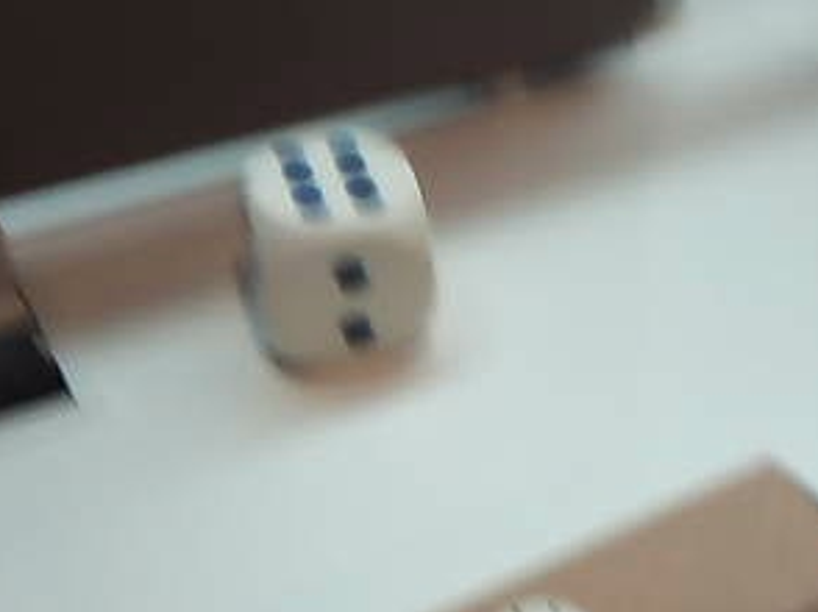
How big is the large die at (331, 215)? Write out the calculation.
Physical span ~ 11.1 cm
Endpoints: (322, 130), (347, 357)
Apparent span = sqrt((347 - 322)**2 + (357 - 130)**2) = 228 px
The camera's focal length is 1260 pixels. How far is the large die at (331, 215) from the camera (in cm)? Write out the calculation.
Depth = focal length * physical span / apparent span = 1260 * 11.1 / 228 = 61.3 cm
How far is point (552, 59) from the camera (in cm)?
79.2
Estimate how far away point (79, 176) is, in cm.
68.2
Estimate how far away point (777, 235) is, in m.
0.705
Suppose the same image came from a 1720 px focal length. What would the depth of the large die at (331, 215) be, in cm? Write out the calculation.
Depth = focal length * physical span / apparent span = 1720 * 11.1 / 228 = 83.7 cm
